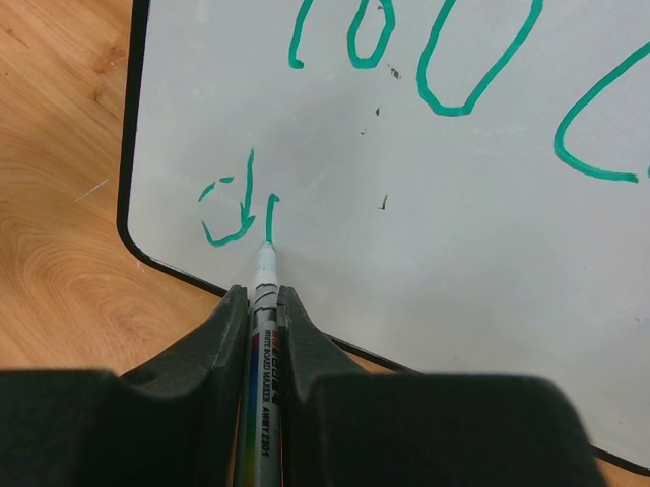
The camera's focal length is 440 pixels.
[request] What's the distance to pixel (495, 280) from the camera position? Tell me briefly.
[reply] It's 18.0 centimetres away.
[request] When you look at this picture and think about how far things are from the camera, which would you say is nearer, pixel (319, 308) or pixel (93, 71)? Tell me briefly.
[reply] Pixel (319, 308), it seems.
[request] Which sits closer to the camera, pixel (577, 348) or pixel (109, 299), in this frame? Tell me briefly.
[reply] Pretty sure it's pixel (577, 348).
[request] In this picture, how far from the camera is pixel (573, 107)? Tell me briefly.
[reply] Its depth is about 14.1 centimetres.
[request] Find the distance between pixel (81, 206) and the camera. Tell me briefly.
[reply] The camera is 23.6 centimetres from pixel (81, 206).
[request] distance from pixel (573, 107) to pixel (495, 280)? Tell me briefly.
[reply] Just about 7.0 centimetres.
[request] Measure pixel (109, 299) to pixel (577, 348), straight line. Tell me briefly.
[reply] Straight line: 22.3 centimetres.
